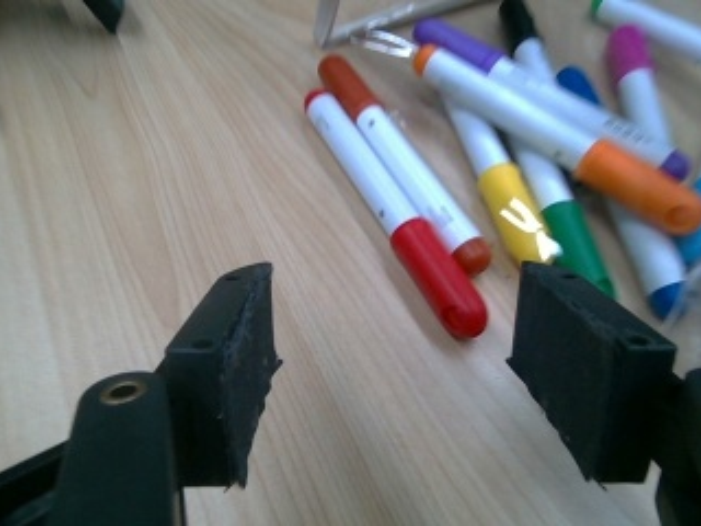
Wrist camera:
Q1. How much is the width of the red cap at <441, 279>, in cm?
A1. 1.5 cm

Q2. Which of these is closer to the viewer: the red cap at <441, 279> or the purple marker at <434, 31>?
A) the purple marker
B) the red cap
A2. B) the red cap

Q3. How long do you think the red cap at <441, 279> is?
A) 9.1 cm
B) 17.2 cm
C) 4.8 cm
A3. C) 4.8 cm

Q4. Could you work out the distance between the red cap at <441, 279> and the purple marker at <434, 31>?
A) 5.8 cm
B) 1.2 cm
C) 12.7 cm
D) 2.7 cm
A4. C) 12.7 cm

